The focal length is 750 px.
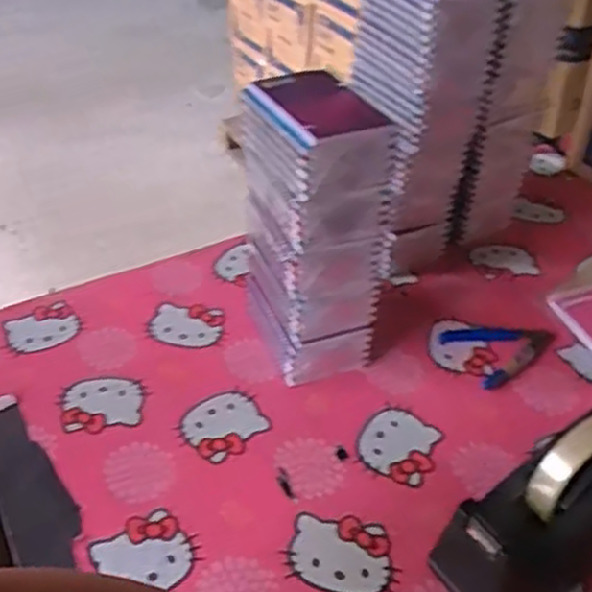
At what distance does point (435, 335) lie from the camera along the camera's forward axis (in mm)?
862

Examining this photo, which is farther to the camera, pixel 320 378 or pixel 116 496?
pixel 320 378

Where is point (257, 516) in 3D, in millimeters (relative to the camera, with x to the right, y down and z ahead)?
(-34, 194, 674)

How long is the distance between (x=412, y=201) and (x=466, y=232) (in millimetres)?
127

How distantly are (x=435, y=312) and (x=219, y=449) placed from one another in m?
0.316

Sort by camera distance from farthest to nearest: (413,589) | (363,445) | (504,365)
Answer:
(504,365)
(363,445)
(413,589)

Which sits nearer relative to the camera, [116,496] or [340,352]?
[116,496]

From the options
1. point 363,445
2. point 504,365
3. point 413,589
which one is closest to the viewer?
point 413,589

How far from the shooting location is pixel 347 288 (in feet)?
2.429

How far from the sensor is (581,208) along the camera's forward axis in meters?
1.105

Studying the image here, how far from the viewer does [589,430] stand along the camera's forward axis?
59.6cm

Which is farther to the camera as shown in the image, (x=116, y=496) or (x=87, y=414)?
(x=87, y=414)

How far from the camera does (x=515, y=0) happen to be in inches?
31.16

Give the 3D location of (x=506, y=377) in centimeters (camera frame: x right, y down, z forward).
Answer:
(22.1, 8.5, 82.1)

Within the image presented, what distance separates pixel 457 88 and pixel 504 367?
30.7 centimetres

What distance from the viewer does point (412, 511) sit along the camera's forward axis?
68.6cm

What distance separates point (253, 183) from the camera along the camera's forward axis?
0.735 metres

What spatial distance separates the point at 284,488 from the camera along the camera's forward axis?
69.7 cm

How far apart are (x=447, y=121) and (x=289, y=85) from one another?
0.774 ft

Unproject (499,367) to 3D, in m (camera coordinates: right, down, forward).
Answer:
(0.217, 0.076, 0.830)

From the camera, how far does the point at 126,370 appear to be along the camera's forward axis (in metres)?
0.809

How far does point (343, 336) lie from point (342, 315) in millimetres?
32

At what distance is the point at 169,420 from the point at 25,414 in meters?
0.146
